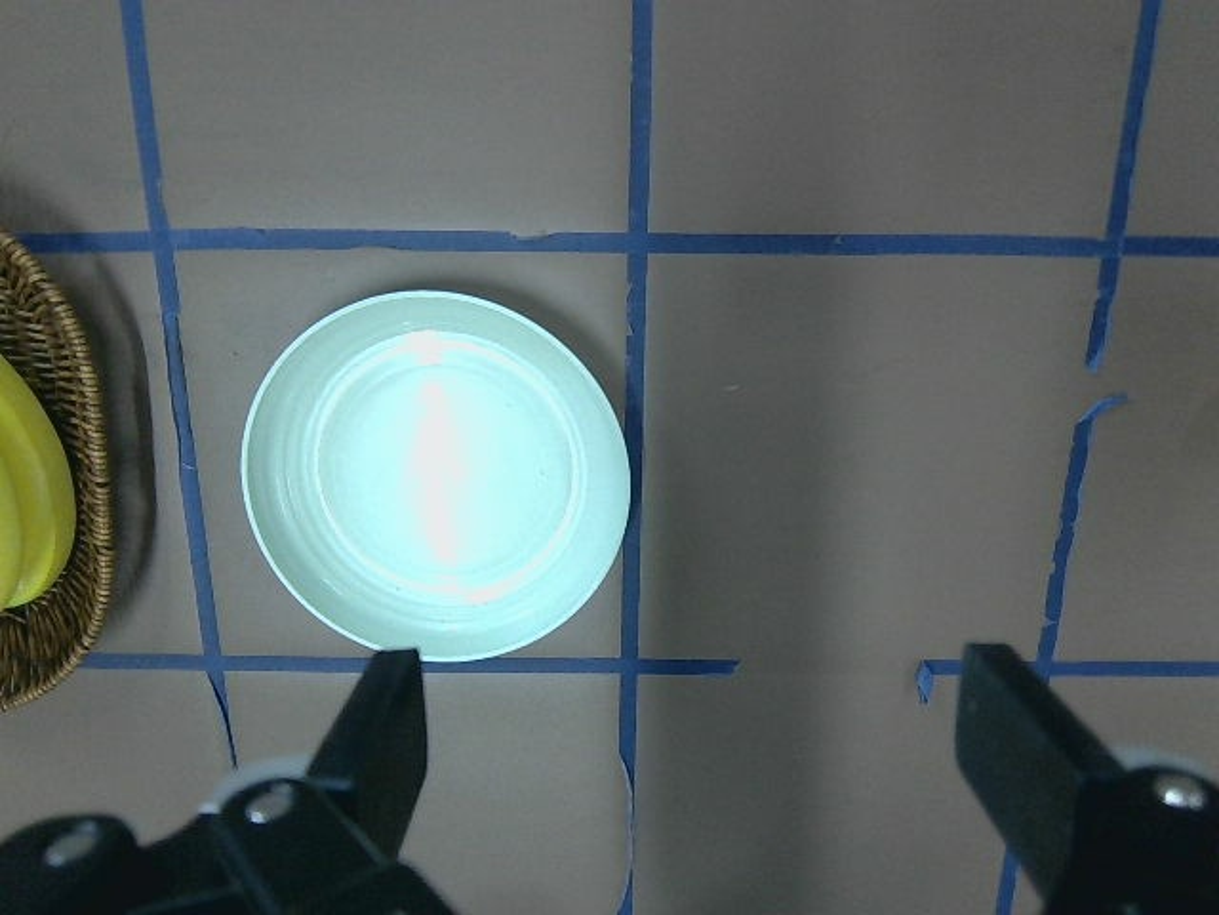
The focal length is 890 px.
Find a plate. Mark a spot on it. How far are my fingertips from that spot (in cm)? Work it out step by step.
Where the fingertips would meet: pixel (688, 670), depth: about 15.9 cm
Plate: pixel (439, 477), depth: about 47.2 cm
Forward = object depth - fingertip depth = 47.2 - 15.9 = 31.3 cm
Right of the fingertips: about -11.0 cm
Down from the fingertips: about -2.6 cm
Distance = sqrt(forward^2 + right^2 + down^2) = sqrt(31.3^2 + (-11.0)^2 + (-2.6)^2) = 33.3 cm
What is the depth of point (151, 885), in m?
0.10
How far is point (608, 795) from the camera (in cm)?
53.6
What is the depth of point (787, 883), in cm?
55.5
